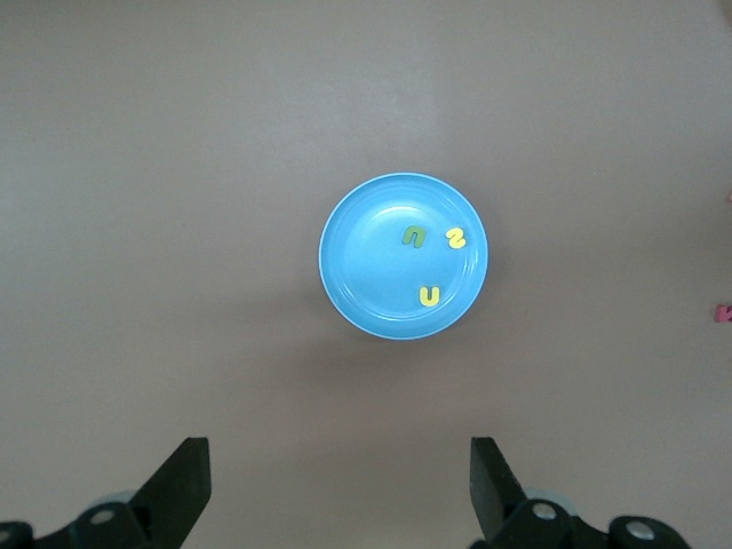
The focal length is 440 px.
Prompt: Camera distance of point (241, 73)? No need to be exact.
Response: It's about 20 inches away.

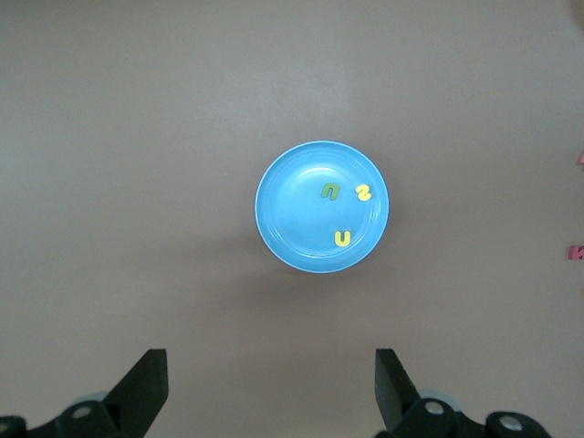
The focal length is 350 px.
Prompt: Camera distance of point (101, 57)? No need to be exact.
Response: It's about 20 inches away.

